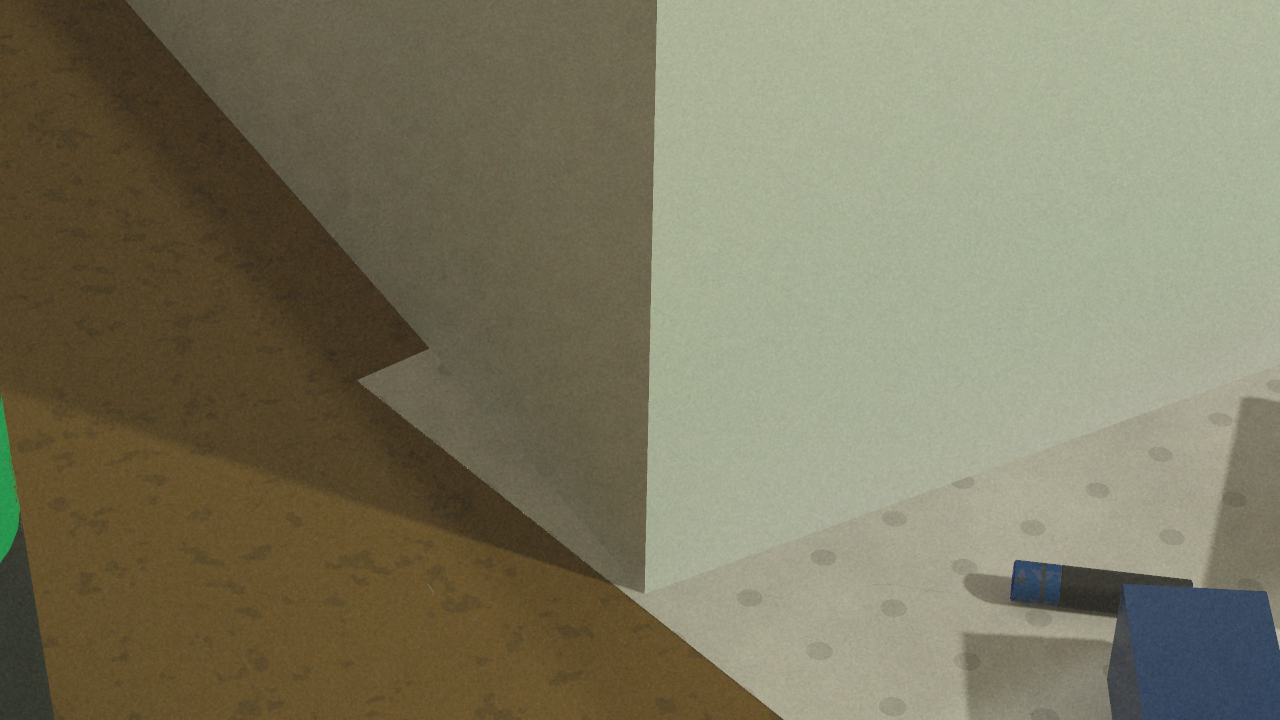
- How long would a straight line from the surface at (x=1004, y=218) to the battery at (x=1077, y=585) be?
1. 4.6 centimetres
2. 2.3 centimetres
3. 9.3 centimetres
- 3
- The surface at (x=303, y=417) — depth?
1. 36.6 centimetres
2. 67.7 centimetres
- 2
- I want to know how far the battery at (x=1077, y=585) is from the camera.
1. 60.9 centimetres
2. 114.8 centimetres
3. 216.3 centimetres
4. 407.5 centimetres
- 1
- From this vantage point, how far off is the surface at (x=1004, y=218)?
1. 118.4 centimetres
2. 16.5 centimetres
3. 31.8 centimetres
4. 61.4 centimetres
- 4
